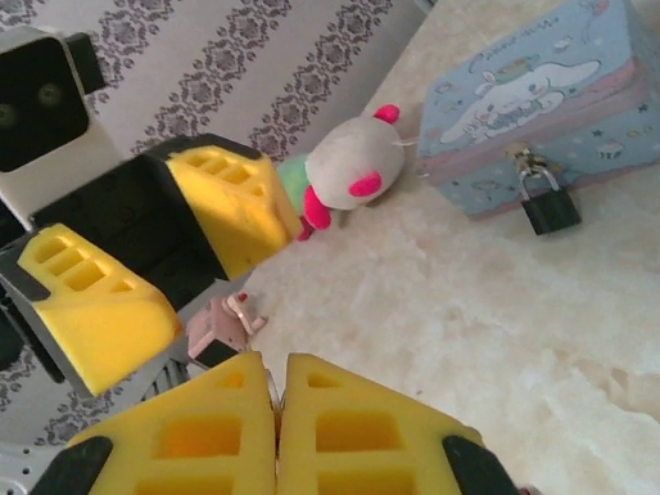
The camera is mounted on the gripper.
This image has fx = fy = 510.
If someone said the plush toy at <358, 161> is farther from the camera than the padlock, would they be wrong or right?
Right
A point one quarter of the way from the plush toy toward the padlock lies on which side of the plush toy, left or right?
Right
Suppose a bug flipped the camera feed horizontally. Would the plush toy then show up to the right or left of the padlock?
Right
Where would you grab the light-blue tin at <578, 86>, its right or left side, to pull it out toward the nearest side edge of the image?
Right
Would the NumPy slice img[:, :img.shape[1] // 2] include the light-blue tin at <578, 86>?
No
